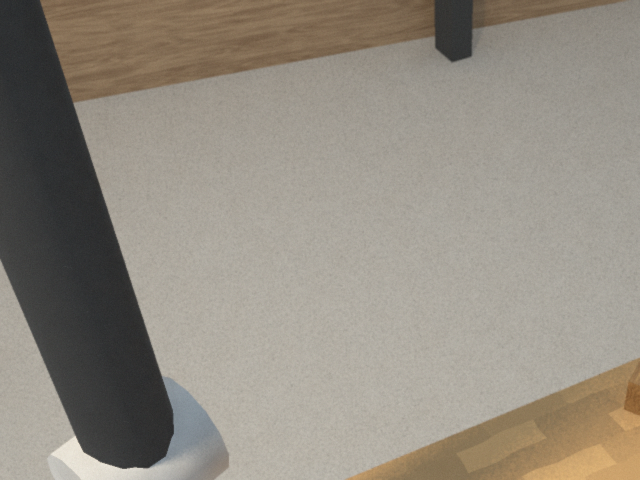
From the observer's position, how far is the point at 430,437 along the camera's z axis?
70.24 inches

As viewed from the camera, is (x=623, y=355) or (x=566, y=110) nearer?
(x=623, y=355)

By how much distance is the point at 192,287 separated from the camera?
2167 mm

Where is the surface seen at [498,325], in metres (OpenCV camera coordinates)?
(0.376, 0.180, 1.992)

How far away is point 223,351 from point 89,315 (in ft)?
5.349

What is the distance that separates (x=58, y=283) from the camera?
37.6 centimetres

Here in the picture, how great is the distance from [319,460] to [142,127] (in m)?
1.302

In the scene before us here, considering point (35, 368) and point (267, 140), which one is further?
point (267, 140)

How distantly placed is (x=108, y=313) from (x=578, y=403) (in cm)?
42.4

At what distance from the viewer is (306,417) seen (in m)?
1.847

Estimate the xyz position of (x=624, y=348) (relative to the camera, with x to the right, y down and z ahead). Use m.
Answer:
(0.615, 0.219, 1.913)

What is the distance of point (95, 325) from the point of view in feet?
1.289

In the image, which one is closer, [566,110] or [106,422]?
[106,422]

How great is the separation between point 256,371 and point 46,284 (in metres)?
1.596

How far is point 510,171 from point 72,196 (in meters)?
2.128

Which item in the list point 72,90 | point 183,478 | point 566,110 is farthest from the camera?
point 72,90

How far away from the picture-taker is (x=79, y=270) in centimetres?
37.6

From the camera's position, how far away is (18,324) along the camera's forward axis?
212.2 cm

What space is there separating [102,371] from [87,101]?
256.4 centimetres

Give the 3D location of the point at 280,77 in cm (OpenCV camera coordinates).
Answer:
(-12.0, -49.2, 286.5)

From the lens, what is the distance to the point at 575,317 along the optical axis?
6.532ft

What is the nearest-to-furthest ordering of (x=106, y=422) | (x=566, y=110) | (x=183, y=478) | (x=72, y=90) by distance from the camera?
(x=106, y=422) < (x=183, y=478) < (x=566, y=110) < (x=72, y=90)

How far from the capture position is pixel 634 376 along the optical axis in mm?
676
